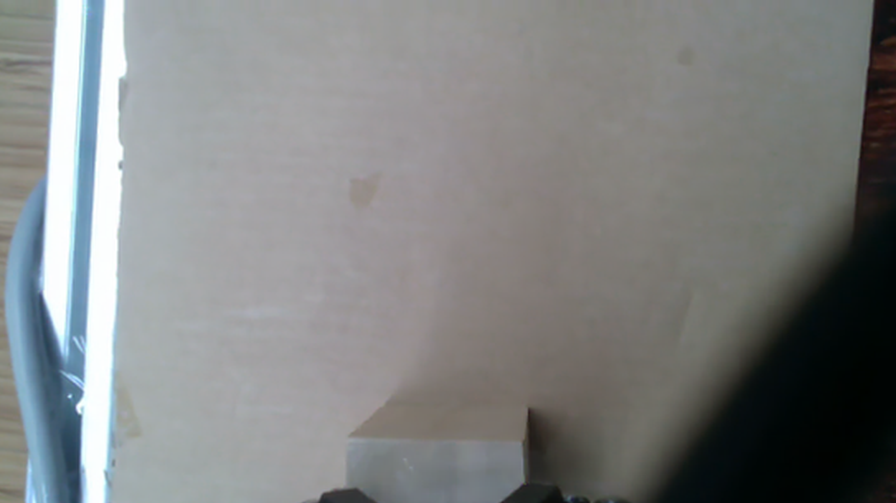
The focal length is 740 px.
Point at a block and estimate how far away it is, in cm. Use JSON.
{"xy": [436, 454], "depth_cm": 23.5}
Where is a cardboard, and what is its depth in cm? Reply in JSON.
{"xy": [479, 203], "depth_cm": 29.4}
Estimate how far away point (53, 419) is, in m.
0.321
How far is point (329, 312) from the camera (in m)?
0.303
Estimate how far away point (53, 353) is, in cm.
32.4
